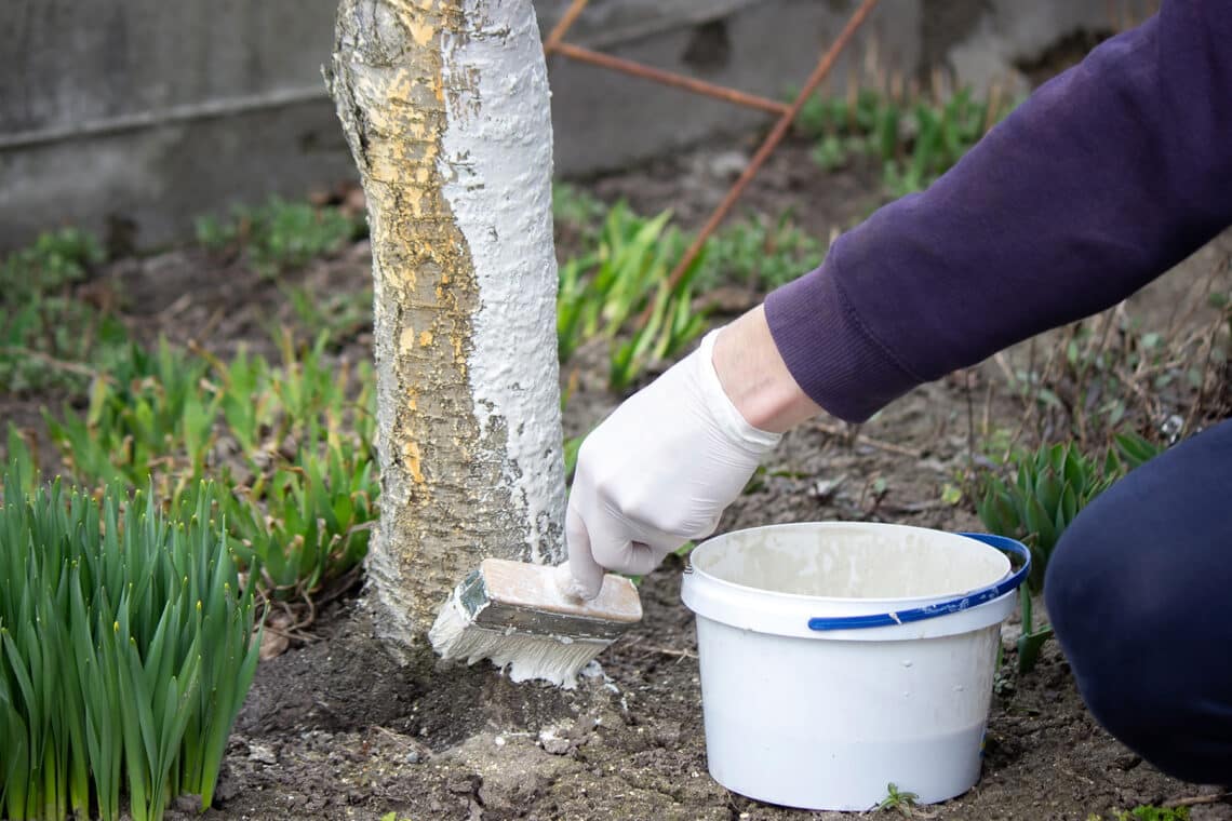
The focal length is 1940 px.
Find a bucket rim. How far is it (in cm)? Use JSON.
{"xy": [852, 599], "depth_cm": 119.2}
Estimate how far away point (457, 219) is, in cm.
130.2
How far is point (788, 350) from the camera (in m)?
1.052
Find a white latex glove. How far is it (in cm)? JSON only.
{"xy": [659, 471], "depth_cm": 112.0}
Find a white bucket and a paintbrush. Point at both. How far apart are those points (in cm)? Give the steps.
White bucket: at (846, 660), depth ≈ 117.7 cm
Paintbrush: at (531, 620), depth ≈ 126.8 cm
Difference across the image ≈ 19.6 cm
Depth difference = 126.8 − 117.7 = 9.1 cm
Total distance = √(difference across the image² + depth difference²) = √(19.6² + 9.1²) = 21.6 cm
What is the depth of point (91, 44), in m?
2.528
